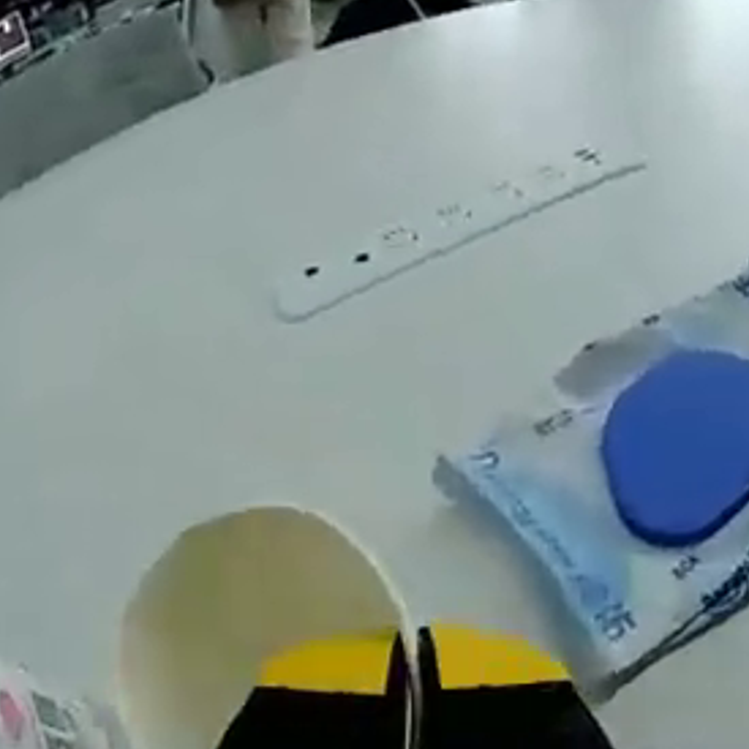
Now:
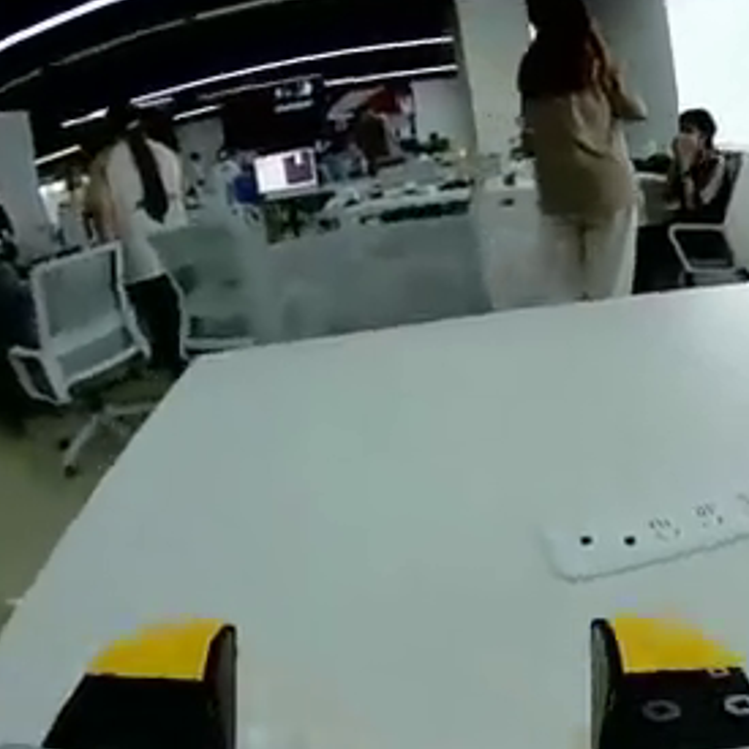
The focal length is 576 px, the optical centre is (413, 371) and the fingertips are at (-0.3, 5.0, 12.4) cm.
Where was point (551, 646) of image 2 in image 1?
[286, 391]
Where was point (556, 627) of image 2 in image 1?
[289, 371]
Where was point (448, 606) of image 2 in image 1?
[170, 392]
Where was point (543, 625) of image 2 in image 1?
[274, 373]
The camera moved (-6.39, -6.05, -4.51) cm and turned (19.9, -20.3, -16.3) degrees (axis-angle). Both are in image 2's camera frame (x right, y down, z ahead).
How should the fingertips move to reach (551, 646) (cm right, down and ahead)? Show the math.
Match in image 1: (286, 391)
Lens distortion: too large to triangulate
Estimated depth ≈ 31.9 cm
Right of the camera ≈ 8.5 cm
Down from the camera ≈ 17.0 cm
From the fingertips = (right, down, depth) - fingertips = (8.5, 17.0, 31.9) - (-0.3, 5.0, 12.4) = (8.8, 12.0, 19.5) cm
If I closed now, would that point be between the fingertips? no
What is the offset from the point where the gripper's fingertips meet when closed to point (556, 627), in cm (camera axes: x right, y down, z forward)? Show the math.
Match in image 1: (289, 371)
Lens distortion: too large to triangulate
Estimated depth ≈ 33.1 cm
Right of the camera ≈ 9.1 cm
Down from the camera ≈ 16.2 cm
From the fingertips = (right, down, depth) - fingertips = (9.1, 16.2, 33.1) - (-0.3, 5.0, 12.4) = (9.4, 11.2, 20.7) cm
If I closed now, would that point be between the fingertips? no
